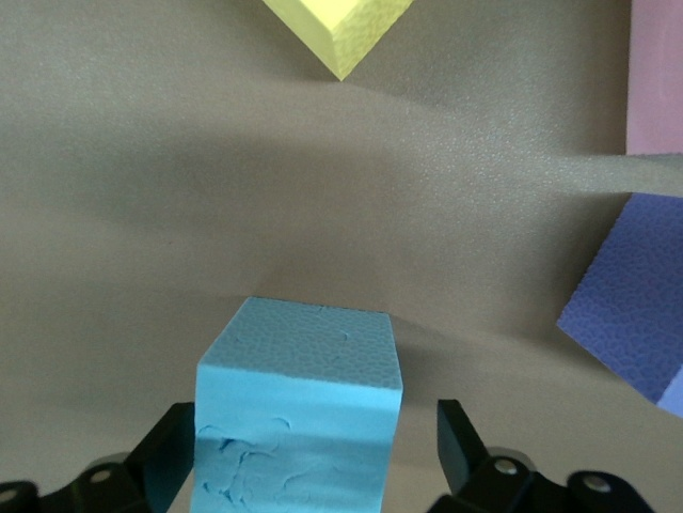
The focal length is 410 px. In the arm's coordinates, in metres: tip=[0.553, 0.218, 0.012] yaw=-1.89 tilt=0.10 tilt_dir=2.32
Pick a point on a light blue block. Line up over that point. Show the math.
Light blue block: pixel (300, 387)
Where the gripper would land: (316, 408)
Error right in the image ≈ 0.001 m
Error up in the image ≈ 0.033 m
Image right, in the arm's axes = (cos(yaw), sin(yaw)) = (cos(-1.89), sin(-1.89)) = (-0.314, -0.949)
Image up, in the arm's axes = (-sin(yaw), cos(yaw)) = (0.949, -0.314)
Move = error right × image right + error up × image up = 0.001 × (-0.314, -0.949) + 0.033 × (0.949, -0.314) = (0.031, -0.011) m
New position = tip + move = (0.553, 0.218) + (0.031, -0.011) = (0.584, 0.207) m
Distance to move = √(0.031² + (-0.011)²) = 0.033 m
Lined up before the move (within 0.02 m)? 0.033 ≥ 0.02, so no
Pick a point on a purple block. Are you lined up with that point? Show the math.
Purple block: pixel (622, 314)
Where the gripper would land: (316, 408)
Error right in the image ≈ 0.106 m
Error up in the image ≈ 0.043 m
Image right, in the arm's axes = (cos(yaw), sin(yaw)) = (cos(-1.89), sin(-1.89)) = (-0.314, -0.949)
Image up, in the arm's axes = (-sin(yaw), cos(yaw)) = (0.949, -0.314)
Move = error right × image right + error up × image up = 0.106 × (-0.314, -0.949) + 0.043 × (0.949, -0.314) = (0.008, -0.114) m
New position = tip + move = (0.553, 0.218) + (0.008, -0.114) = (0.561, 0.104) m
Distance to move = √(0.008² + (-0.114)²) = 0.114 m
Lined up (within 0.02 m)? 0.114 ≥ 0.02, so no
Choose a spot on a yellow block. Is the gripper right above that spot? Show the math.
Yellow block: pixel (339, 29)
Where the gripper would land: (316, 408)
Error right in the image ≈ 0.012 m
Error up in the image ≈ 0.125 m
Image right, in the arm's axes = (cos(yaw), sin(yaw)) = (cos(-1.89), sin(-1.89)) = (-0.314, -0.949)
Image up, in the arm's axes = (-sin(yaw), cos(yaw)) = (0.949, -0.314)
Move = error right × image right + error up × image up = 0.012 × (-0.314, -0.949) + 0.125 × (0.949, -0.314) = (0.115, -0.051) m
New position = tip + move = (0.553, 0.218) + (0.115, -0.051) = (0.668, 0.167) m
Distance to move = √(0.115² + (-0.051)²) = 0.126 m
Lined up (within 0.02 m)? 0.126 ≥ 0.02, so no
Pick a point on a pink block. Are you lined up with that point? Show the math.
Pink block: pixel (655, 70)
Where the gripper would land: (316, 408)
Error right in the image ≈ 0.114 m
Error up in the image ≈ 0.124 m
Image right, in the arm's axes = (cos(yaw), sin(yaw)) = (cos(-1.89), sin(-1.89)) = (-0.314, -0.949)
Image up, in the arm's axes = (-sin(yaw), cos(yaw)) = (0.949, -0.314)
Move = error right × image right + error up × image up = 0.114 × (-0.314, -0.949) + 0.124 × (0.949, -0.314) = (0.082, -0.147) m
New position = tip + move = (0.553, 0.218) + (0.082, -0.147) = (0.635, 0.071) m
Distance to move = √(0.082² + (-0.147)²) = 0.168 m
Lined up (within 0.02 m)? 0.168 ≥ 0.02, so no
